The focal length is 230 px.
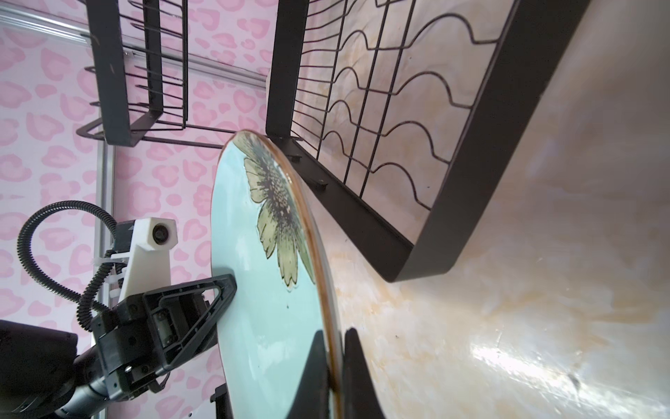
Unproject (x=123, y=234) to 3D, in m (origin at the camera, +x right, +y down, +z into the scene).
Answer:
(-0.207, 0.022, 0.231)

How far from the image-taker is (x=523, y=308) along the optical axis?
15.0 cm

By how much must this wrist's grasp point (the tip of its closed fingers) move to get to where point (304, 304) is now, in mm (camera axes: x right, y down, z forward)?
(-16, -2, 34)

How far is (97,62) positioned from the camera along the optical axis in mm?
178

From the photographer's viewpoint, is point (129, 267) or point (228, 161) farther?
point (129, 267)

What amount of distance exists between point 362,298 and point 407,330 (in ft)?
0.240

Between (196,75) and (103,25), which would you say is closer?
(103,25)

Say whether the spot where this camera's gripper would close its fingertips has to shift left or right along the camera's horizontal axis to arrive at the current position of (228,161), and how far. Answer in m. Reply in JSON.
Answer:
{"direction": "left", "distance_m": 0.076}

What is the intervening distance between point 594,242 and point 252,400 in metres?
0.243

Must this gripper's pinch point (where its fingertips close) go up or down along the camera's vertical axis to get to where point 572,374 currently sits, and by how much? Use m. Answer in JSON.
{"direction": "down", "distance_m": 0.034}

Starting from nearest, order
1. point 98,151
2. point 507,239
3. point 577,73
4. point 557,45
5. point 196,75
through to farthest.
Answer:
point 557,45 < point 577,73 < point 507,239 < point 98,151 < point 196,75

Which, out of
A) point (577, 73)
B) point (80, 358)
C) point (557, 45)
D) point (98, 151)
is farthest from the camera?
point (98, 151)

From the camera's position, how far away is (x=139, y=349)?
7.53 inches

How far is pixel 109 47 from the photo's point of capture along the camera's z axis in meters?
0.177

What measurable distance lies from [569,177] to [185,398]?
89.4cm

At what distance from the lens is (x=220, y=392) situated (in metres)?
0.409

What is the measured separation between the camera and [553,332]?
137 mm

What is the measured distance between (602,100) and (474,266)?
0.112m

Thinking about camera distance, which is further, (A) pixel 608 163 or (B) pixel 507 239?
(B) pixel 507 239

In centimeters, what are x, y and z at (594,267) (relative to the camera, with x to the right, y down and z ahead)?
(13.7, 2.8, 12.2)

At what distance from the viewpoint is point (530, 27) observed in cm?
9.3

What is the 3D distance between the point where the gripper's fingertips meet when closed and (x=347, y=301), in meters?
0.242

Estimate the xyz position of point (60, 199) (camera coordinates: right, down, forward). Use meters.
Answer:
(-0.650, -0.025, 0.559)

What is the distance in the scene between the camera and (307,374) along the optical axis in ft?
0.232

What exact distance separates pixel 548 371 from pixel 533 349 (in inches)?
0.44

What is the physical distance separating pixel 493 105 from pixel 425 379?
219 mm

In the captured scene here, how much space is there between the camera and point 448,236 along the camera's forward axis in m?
0.139
